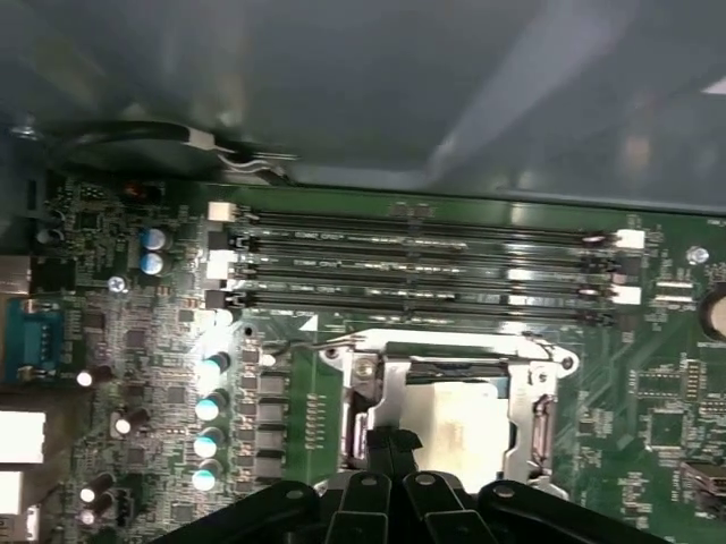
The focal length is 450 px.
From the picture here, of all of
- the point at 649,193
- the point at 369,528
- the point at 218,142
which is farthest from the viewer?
the point at 649,193

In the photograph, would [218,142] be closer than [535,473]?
Yes

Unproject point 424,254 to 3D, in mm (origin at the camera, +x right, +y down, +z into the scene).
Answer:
(25, -9, 175)

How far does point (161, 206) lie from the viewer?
0.171 m

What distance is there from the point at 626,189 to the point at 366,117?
0.103 meters

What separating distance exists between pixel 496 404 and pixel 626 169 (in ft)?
0.307

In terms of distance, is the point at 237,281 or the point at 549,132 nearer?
the point at 549,132

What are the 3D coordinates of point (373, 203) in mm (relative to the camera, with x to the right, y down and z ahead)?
(5, -28, 174)

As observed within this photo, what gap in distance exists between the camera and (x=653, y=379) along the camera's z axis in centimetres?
18.3

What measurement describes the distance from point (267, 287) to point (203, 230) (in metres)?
0.033

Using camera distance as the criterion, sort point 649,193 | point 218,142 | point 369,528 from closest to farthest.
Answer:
point 369,528 < point 218,142 < point 649,193

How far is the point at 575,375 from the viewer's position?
181 mm

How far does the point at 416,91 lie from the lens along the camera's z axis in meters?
0.092

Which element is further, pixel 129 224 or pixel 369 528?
pixel 129 224

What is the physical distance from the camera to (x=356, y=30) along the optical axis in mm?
71

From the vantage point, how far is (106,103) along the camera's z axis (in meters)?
0.104

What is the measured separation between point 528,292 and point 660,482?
9.8 cm

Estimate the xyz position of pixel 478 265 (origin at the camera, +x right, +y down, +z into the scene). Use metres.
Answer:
(0.046, -0.004, 0.176)

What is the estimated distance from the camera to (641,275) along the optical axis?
0.596 feet

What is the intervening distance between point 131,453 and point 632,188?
20.7 cm

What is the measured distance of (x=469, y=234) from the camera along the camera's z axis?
6.90 inches

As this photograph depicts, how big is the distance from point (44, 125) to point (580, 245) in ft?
0.592

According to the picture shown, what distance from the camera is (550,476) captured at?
17.6 centimetres
